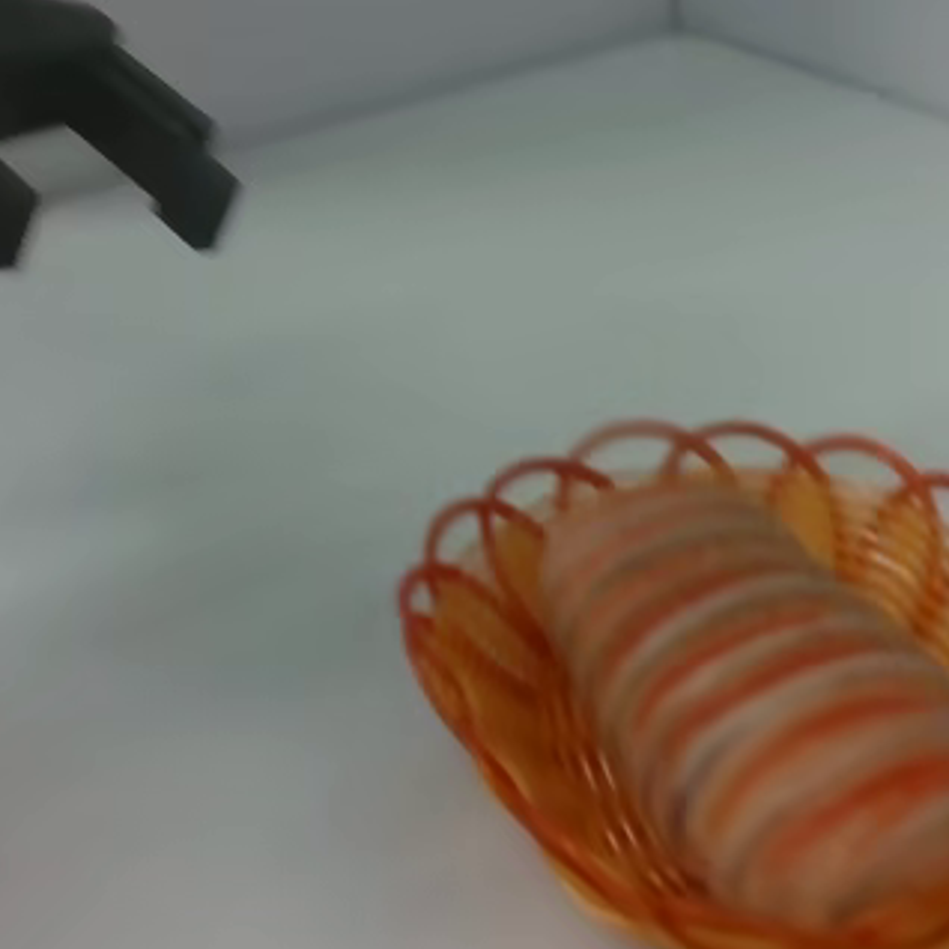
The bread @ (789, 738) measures 61 millimetres across.
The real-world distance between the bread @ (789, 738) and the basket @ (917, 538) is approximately 108 millimetres.
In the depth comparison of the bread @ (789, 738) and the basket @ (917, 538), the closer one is the bread.
